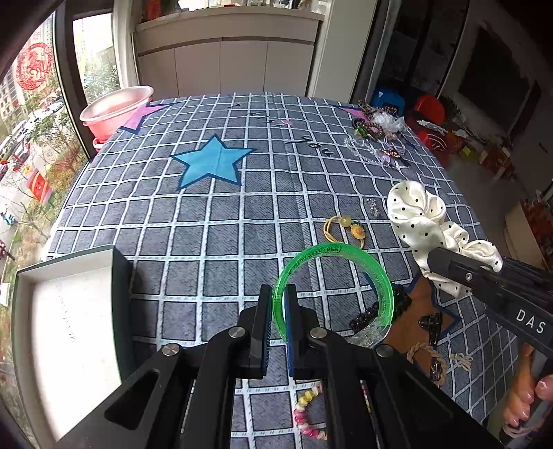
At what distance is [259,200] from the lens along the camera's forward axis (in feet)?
0.830

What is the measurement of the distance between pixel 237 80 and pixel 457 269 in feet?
4.817

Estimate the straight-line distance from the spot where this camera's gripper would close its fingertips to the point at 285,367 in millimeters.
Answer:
82

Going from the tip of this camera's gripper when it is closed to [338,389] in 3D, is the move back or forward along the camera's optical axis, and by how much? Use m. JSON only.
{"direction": "back", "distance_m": 0.080}

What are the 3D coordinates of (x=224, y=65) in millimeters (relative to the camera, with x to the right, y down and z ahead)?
(-339, -1061, 973)

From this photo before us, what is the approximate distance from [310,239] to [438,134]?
1688mm

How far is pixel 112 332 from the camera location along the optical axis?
0.118 m

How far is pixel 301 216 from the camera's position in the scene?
0.247 meters

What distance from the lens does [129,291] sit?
0.173m

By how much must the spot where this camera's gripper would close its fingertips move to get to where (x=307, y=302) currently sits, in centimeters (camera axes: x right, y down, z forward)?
(2.7, 2.7, 6.1)

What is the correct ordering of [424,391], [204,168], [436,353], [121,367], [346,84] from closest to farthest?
[424,391]
[121,367]
[436,353]
[204,168]
[346,84]

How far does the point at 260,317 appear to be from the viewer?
0.091 m

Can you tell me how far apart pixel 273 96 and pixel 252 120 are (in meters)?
0.150

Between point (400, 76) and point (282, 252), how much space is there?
1951mm

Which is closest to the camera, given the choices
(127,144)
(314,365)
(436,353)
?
(314,365)

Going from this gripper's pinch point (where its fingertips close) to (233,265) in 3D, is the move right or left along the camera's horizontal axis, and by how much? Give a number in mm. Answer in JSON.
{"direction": "left", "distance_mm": 45}

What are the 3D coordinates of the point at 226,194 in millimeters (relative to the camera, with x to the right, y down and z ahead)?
(-64, -51, 252)

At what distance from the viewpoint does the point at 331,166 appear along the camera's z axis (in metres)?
0.306

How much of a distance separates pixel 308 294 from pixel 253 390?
0.103 meters

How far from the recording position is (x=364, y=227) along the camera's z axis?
250mm

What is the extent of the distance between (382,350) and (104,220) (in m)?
0.313

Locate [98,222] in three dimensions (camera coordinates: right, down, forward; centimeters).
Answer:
(-24.1, -1.8, 20.8)

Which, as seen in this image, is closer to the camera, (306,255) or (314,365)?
(314,365)

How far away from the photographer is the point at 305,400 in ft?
0.448

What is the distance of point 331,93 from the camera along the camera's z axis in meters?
1.130

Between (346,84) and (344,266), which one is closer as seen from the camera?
(344,266)

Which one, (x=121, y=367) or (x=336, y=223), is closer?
(x=121, y=367)
